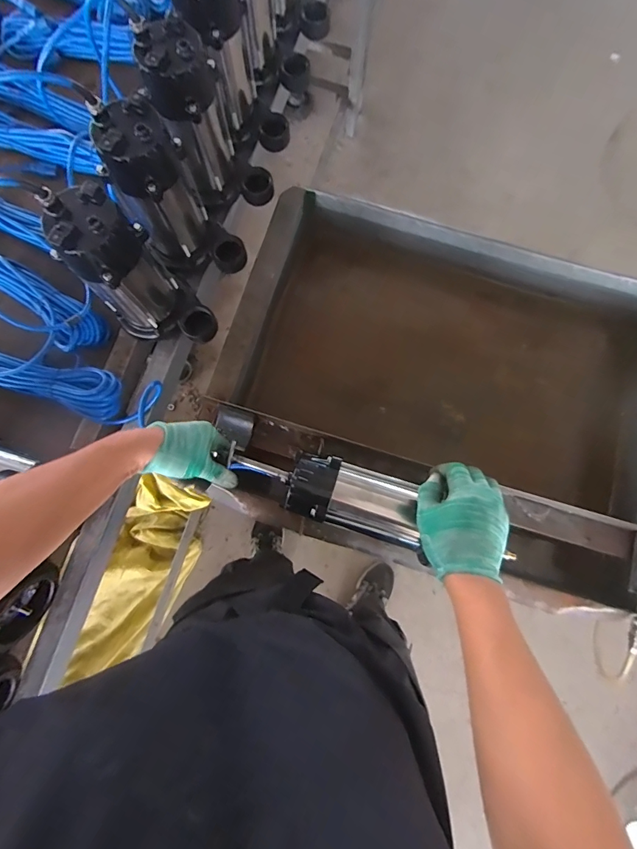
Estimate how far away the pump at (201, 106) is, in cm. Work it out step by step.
Edge pixels: (175, 7), (223, 203)
True size ≈ 30.7 cm
Size in pixels = √((223 - 175)² + (203 - 7)²) = 202 px
Focal length ≈ 410 px
Depth = focal length · true size / size in pixels = 410 · 30.7 / 202 = 62.3 cm
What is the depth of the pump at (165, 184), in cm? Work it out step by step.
Edge pixels: (112, 102), (226, 274)
True size ≈ 30.3 cm
Size in pixels = √((226 - 112)² + (274 - 102)²) = 206 px
Depth = focal length · true size / size in pixels = 410 · 30.3 / 206 = 60.3 cm
